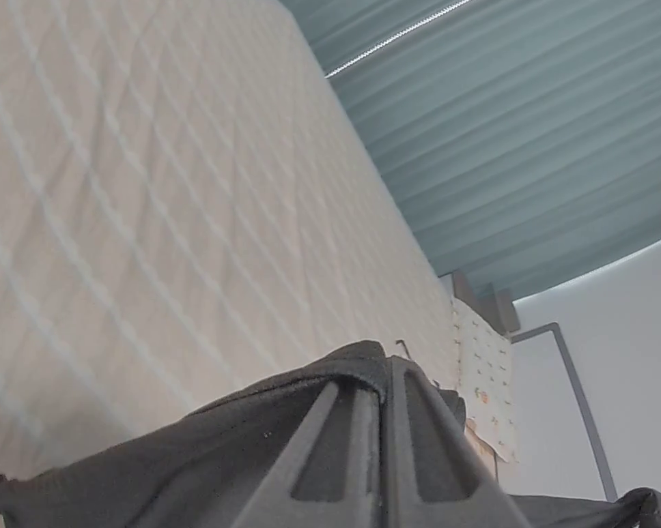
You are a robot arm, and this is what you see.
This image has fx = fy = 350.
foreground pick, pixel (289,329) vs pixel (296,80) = pixel (289,329)
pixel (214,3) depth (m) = 0.75
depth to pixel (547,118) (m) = 1.43
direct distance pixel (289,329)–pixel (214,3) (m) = 0.83
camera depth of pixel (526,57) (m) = 1.30
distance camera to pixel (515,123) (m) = 1.49
